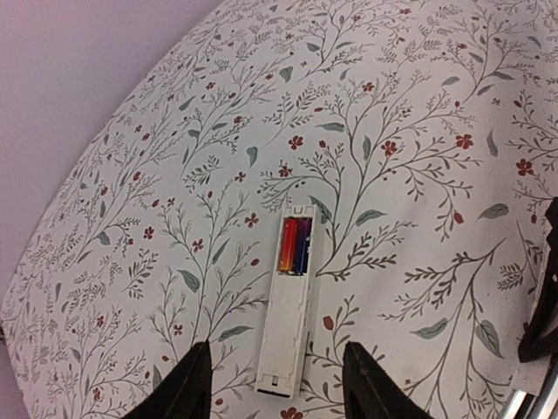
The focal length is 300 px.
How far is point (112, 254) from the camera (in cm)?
33.8
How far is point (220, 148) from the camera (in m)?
0.34
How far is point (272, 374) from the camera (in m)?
0.19
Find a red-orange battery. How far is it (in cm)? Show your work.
Position in the image: (291, 224)
Opposite edges: (285, 272), (291, 218)
Size in the image = sqrt((291 - 285)^2 + (272 - 218)^2) = 54 px
Real size ≈ 4.4 cm
Distance from the camera = focal length * real size / size in the image = 300 * 4.4 / 54 = 24.4 cm
